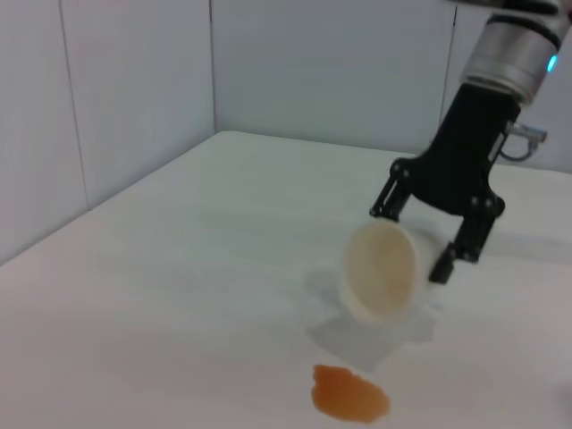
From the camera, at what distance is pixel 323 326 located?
462 mm

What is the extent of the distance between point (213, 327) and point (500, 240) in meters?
0.358

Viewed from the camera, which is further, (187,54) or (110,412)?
(187,54)

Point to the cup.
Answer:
(384,268)

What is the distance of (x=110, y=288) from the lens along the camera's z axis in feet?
1.637

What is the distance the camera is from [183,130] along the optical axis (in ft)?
2.753

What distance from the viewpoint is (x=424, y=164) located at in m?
0.417

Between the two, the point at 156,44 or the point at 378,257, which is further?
the point at 156,44

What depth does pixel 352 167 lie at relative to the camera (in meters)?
0.826

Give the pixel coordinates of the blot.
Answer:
(350, 394)

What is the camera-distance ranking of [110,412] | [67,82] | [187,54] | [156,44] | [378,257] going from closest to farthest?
[110,412]
[378,257]
[67,82]
[156,44]
[187,54]

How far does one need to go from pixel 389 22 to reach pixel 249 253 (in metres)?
0.435

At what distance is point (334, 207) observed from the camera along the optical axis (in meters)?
0.685

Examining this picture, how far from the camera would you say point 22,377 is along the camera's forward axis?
391 millimetres

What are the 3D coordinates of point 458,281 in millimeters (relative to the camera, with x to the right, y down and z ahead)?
(176, 64, 541)

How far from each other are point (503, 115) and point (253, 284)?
0.261m

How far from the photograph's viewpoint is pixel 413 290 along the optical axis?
1.313 ft

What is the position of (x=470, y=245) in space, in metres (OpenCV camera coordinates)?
(0.139, 0.021, 0.399)

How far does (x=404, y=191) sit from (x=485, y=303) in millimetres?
158
